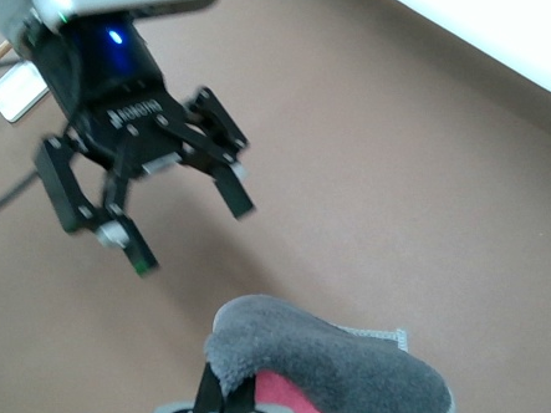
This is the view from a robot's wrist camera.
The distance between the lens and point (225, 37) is 82.4 cm.
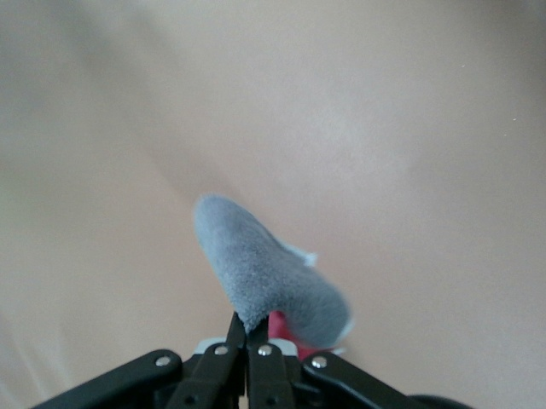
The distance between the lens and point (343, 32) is 46.9 cm.
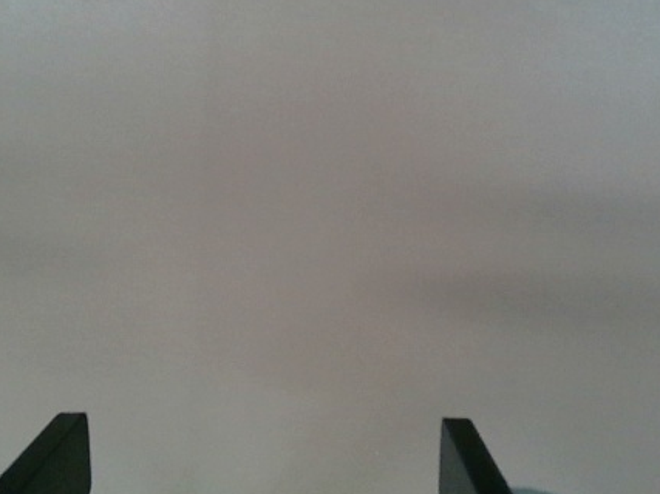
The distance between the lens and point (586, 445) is 66.9 cm.
